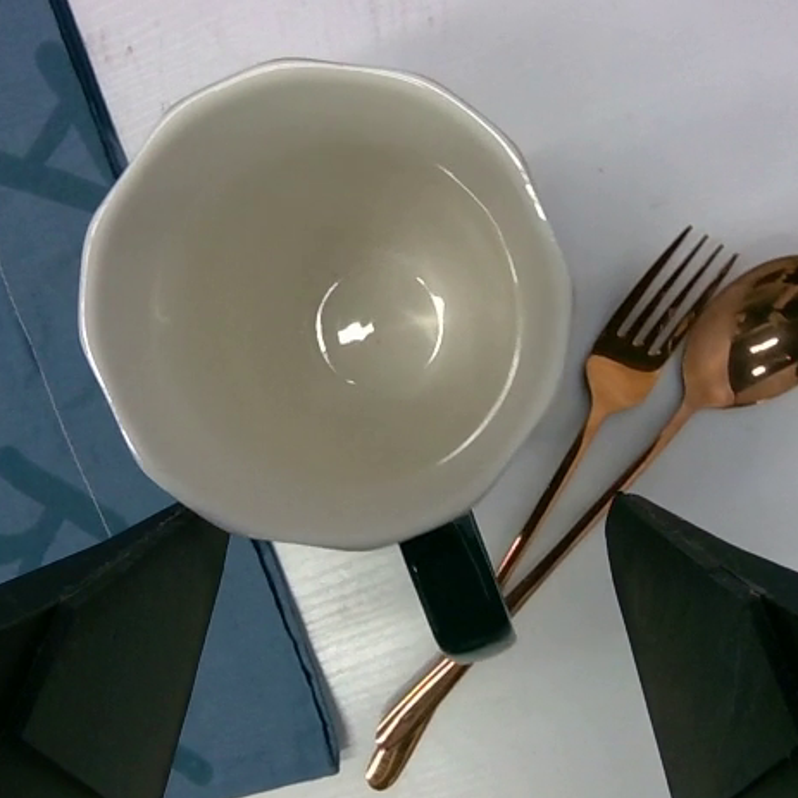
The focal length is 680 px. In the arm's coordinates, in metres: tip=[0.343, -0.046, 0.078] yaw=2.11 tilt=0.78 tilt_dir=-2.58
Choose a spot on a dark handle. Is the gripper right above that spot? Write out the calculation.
Dark handle: pixel (447, 559)
Going straight down, the gripper lands at: (413, 506)
Offset right in the picture ~ 0.007 m
Offset up in the picture ~ -0.009 m
Picture right, in the arm's axes = (cos(yaw), sin(yaw)) = (cos(2.11), sin(2.11)) = (-0.513, 0.858)
Picture up, in the arm's axes = (-sin(yaw), cos(yaw)) = (-0.858, -0.513)
Move = offset right * picture right + offset up * picture up = 0.007 * (-0.513, 0.858) + (-0.009) * (-0.858, -0.513) = (0.004, 0.011) m
New position = tip + move = (0.343, -0.046) + (0.004, 0.011) = (0.347, -0.035) m
Distance to move = sqrt(0.004**2 + 0.011**2) = 0.012 m
Lined up (within 0.02 m)? 0.012 < 0.02, so yes
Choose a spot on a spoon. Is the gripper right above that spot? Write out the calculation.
Spoon: pixel (785, 317)
Going straight down, the gripper lands at: (413, 506)
Offset right in the picture ~ 0.106 m
Offset up in the picture ~ 0.043 m
Picture right, in the arm's axes = (cos(yaw), sin(yaw)) = (cos(2.11), sin(2.11)) = (-0.513, 0.858)
Picture up, in the arm's axes = (-sin(yaw), cos(yaw)) = (-0.858, -0.513)
Move = offset right * picture right + offset up * picture up = 0.106 * (-0.513, 0.858) + 0.043 * (-0.858, -0.513) = (-0.091, 0.069) m
New position = tip + move = (0.343, -0.046) + (-0.091, 0.069) = (0.252, 0.023) m
Distance to move = sqrt((-0.091)**2 + 0.069**2) = 0.114 m
Lined up (within 0.02 m)? 0.114 >= 0.02, so no
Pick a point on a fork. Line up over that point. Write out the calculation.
Fork: pixel (628, 357)
Going straight down, the gripper lands at: (413, 506)
Offset right in the picture ~ 0.067 m
Offset up in the picture ~ 0.032 m
Picture right, in the arm's axes = (cos(yaw), sin(yaw)) = (cos(2.11), sin(2.11)) = (-0.513, 0.858)
Picture up, in the arm's axes = (-sin(yaw), cos(yaw)) = (-0.858, -0.513)
Move = offset right * picture right + offset up * picture up = 0.067 * (-0.513, 0.858) + 0.032 * (-0.858, -0.513) = (-0.062, 0.041) m
New position = tip + move = (0.343, -0.046) + (-0.062, 0.041) = (0.281, -0.005) m
Distance to move = sqrt((-0.062)**2 + 0.041**2) = 0.074 m
Lined up to begin with (within 0.02 m)? 0.074 >= 0.02, so no
